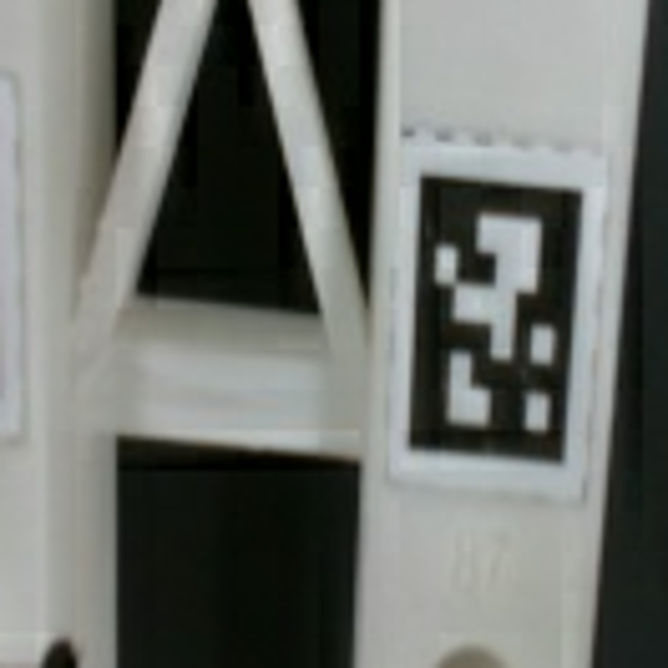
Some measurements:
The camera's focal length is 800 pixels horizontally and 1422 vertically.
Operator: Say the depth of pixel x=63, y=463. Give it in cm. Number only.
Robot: 10.8
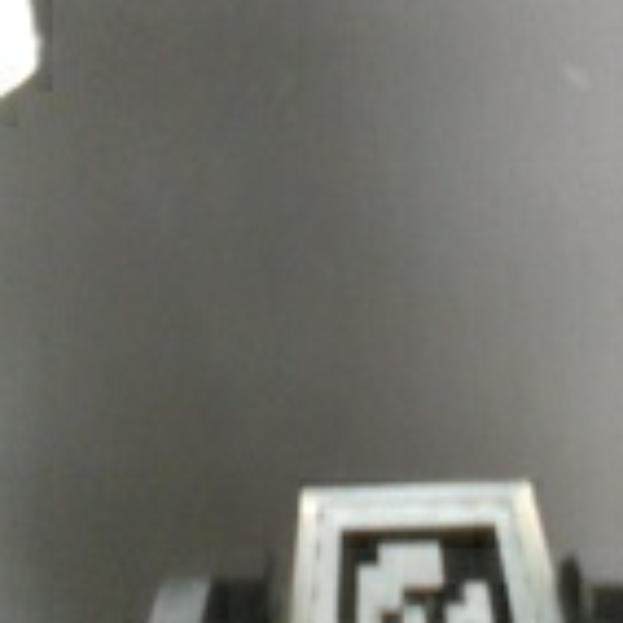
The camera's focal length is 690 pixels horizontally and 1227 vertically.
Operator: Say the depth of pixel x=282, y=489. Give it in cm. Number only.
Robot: 15.3
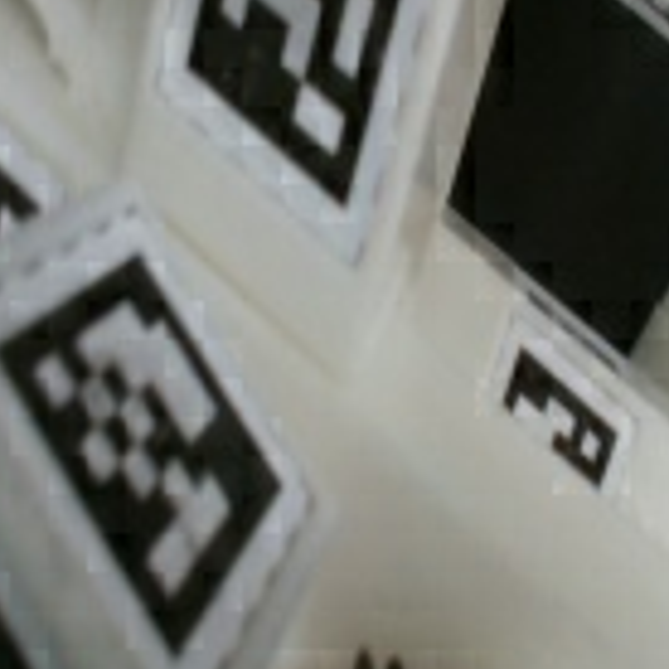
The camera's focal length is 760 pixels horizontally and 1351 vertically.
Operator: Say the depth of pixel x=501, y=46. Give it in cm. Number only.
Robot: 18.2
